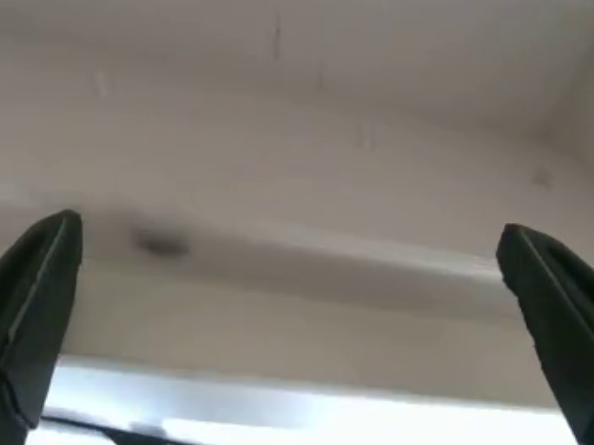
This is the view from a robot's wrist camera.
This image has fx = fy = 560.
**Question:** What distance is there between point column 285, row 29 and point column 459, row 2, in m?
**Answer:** 0.074 m.

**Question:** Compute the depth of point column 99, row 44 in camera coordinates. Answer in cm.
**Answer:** 23.7 cm.

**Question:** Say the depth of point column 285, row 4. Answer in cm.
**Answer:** 23.6 cm.

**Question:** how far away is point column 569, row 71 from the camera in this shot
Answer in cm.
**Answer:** 26.3 cm.

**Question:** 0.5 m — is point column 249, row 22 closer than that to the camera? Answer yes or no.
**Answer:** Yes.

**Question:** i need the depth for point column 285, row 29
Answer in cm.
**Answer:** 24.2 cm.

